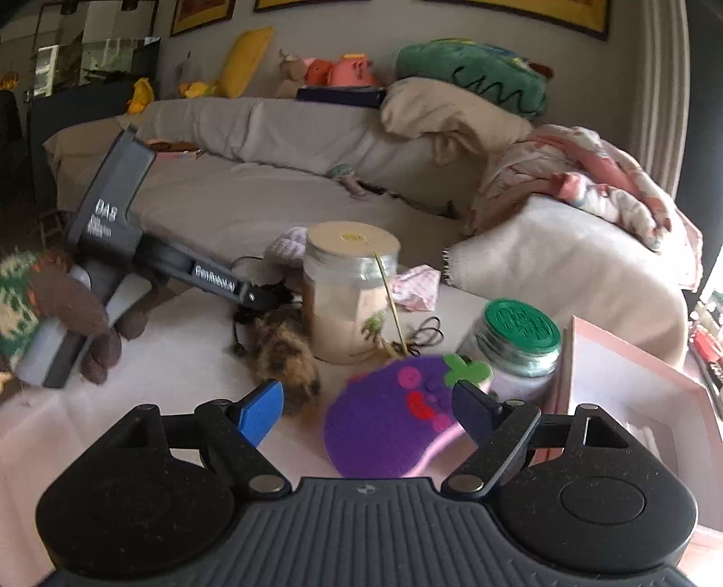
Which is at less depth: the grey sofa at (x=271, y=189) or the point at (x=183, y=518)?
the point at (x=183, y=518)

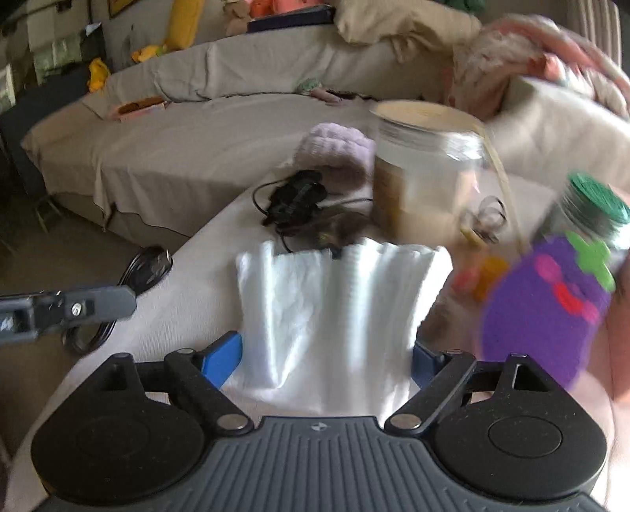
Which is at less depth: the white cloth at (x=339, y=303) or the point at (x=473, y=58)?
the white cloth at (x=339, y=303)

